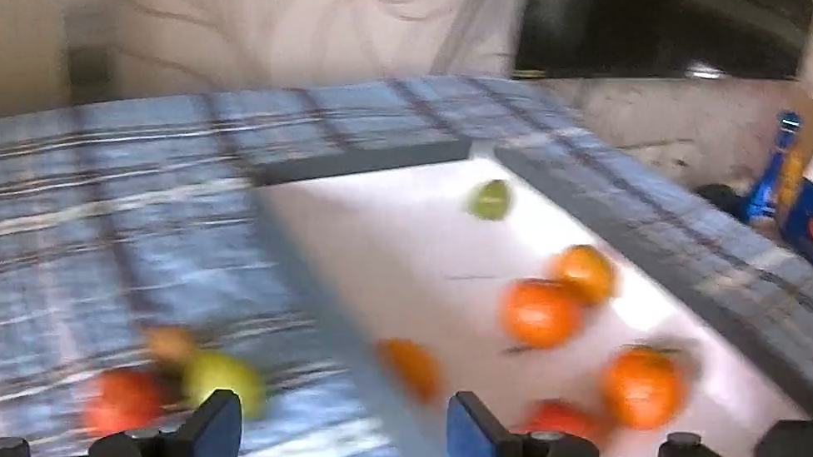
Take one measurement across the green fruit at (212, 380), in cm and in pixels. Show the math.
Real size ~ 3.4 cm
Opposite edges: (184, 375), (264, 390)
Size in the image = sqrt((264 - 184)**2 + (390 - 375)**2) = 81 px
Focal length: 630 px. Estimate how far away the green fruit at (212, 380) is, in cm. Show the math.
Depth = focal length * real size / size in the image = 630 * 3.4 / 81 = 26.4 cm
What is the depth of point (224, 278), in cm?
33.1
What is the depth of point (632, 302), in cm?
31.8
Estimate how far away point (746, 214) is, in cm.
113.9
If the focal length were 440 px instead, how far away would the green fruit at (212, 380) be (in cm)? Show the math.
Depth = focal length * real size / size in the image = 440 * 3.4 / 81 = 18.5 cm
